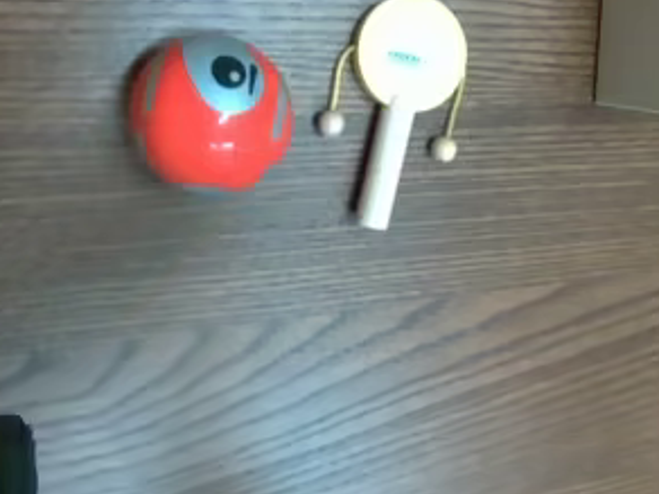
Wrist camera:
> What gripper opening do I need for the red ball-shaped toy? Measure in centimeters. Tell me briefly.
The width of the red ball-shaped toy is 5.6 centimeters.
